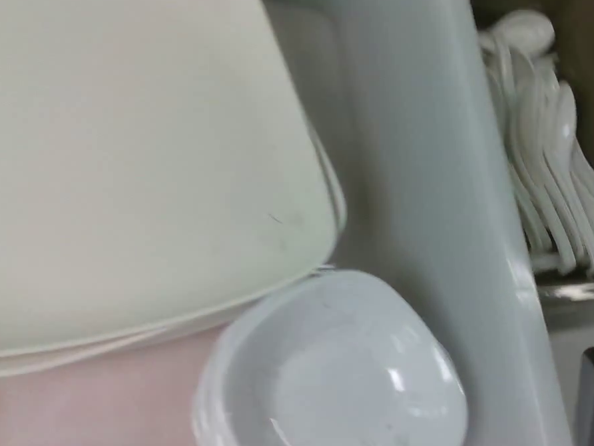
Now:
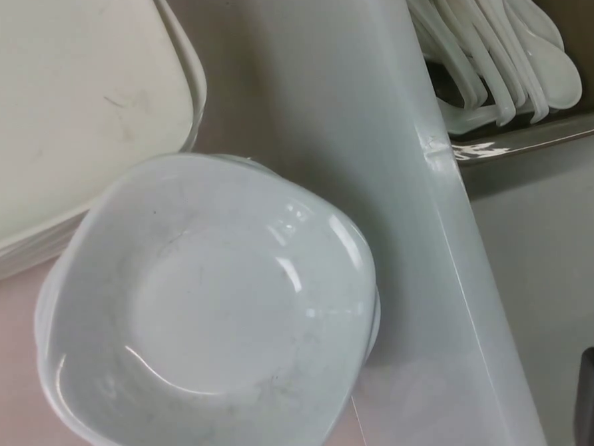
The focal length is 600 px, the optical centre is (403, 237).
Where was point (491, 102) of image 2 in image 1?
[555, 251]
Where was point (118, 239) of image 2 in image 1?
[272, 325]
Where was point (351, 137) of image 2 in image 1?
[450, 268]
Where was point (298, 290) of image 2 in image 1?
[400, 390]
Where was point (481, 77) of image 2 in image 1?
[548, 228]
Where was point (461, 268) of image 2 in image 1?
[537, 390]
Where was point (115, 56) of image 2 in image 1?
[282, 183]
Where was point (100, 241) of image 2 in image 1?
[261, 325]
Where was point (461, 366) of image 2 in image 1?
out of view
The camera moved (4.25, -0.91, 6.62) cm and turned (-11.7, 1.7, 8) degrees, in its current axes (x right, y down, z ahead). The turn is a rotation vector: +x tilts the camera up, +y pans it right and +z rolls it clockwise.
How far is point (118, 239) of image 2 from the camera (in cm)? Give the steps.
In image 1: (272, 325)
Lens distortion: small
With the camera's turn undone = (272, 325) rotated by (11.7, -1.7, -8) degrees = (260, 221)
Disparity in x = 260 - 118 = 142 px
Pixels from centre = 260 - 403 = -143 px
Depth = (focal length * move right - pixels from centre * move ahead) / disparity = (600 * 4.25 - (-143) * 6.62) / 142 = (2550 - (-946.66)) / 142 = 3496.66 / 142 = 24.6 cm
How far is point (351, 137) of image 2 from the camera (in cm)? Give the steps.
In image 1: (450, 268)
Lens distortion: small
With the camera's turn undone = (450, 268) rotated by (11.7, -1.7, -8) degrees = (428, 139)
Disparity in x = 428 - 351 = 77 px
Pixels from centre = 428 - 403 = 25 px
Depth = (focal length * move right - pixels from centre * move ahead) / disparity = (600 * 4.25 - 25 * 6.62) / 77 = (2550 - 165.5) / 77 = 2384.5 / 77 = 31.0 cm
